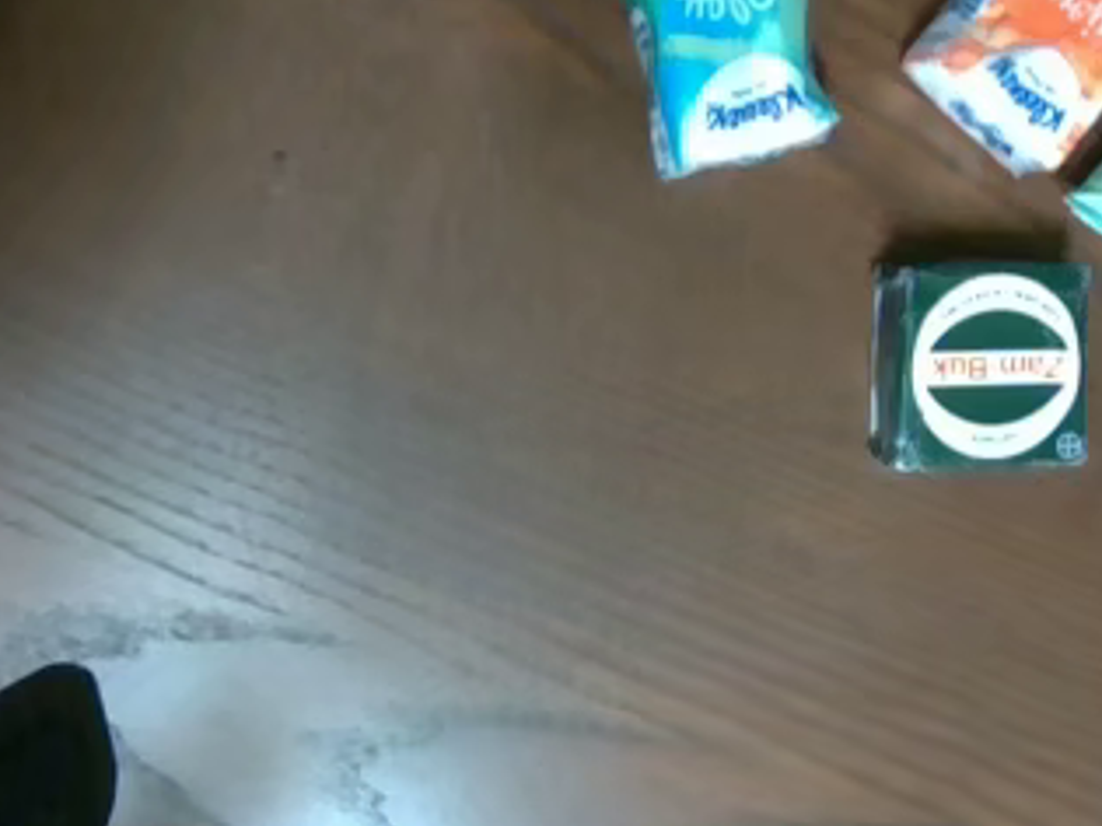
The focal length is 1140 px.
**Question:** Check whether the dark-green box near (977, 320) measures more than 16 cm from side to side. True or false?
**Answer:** false

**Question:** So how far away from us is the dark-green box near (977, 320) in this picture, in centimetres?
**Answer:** 34.0 cm

